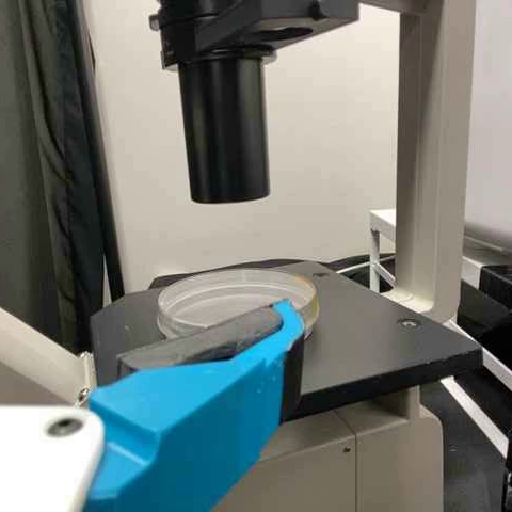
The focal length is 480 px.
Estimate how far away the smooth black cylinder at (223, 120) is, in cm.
21.7
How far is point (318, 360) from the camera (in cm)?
22.7
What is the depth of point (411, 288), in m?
0.328
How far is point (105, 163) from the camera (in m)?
0.925
